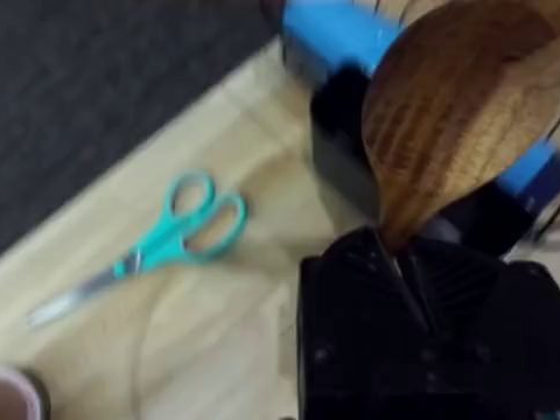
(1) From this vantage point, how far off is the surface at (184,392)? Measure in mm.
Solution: 351 millimeters
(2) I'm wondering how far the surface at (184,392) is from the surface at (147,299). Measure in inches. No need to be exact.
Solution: 3 inches
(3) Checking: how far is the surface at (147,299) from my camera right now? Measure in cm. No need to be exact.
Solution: 37 centimeters
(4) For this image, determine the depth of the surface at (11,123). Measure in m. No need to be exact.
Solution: 1.28 meters
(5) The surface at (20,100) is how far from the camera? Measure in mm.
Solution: 1297 millimeters
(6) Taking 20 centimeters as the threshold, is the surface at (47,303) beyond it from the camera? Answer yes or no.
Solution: yes
